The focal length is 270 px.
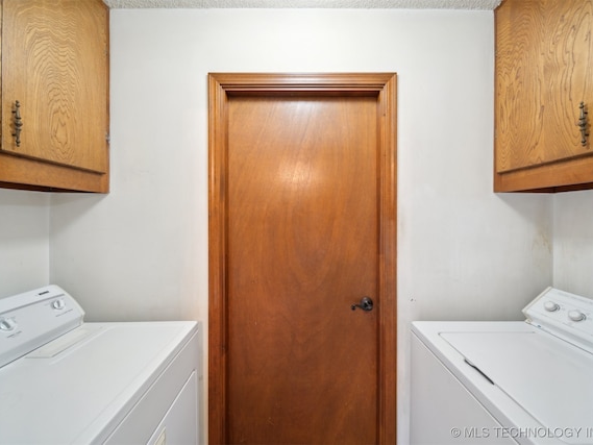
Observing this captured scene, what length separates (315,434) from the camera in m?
1.43

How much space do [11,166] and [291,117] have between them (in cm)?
111

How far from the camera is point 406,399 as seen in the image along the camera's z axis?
1.37 m

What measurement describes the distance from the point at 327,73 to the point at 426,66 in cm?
50

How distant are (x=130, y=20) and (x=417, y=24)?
1432 mm

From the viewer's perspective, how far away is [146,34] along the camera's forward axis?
4.60 ft

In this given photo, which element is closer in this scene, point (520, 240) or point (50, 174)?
point (50, 174)

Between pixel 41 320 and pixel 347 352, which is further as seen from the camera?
pixel 347 352

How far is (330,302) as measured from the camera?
1444 mm

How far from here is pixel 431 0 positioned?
130 cm

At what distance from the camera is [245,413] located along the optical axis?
1446 millimetres

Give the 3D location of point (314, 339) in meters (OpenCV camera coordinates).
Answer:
(0.10, 0.61, 1.44)

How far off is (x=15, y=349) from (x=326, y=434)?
1391mm

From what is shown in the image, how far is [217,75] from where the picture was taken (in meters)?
1.38

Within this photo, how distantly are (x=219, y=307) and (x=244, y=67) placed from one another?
1.21m

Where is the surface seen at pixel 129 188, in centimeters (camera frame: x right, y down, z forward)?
(-83, -17, 142)

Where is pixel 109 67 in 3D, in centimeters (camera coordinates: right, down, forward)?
(-92, -77, 140)

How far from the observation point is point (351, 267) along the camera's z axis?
1442mm

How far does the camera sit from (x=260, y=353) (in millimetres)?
1450

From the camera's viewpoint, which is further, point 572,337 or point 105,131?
point 105,131

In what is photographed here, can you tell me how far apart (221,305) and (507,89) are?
1.74 meters
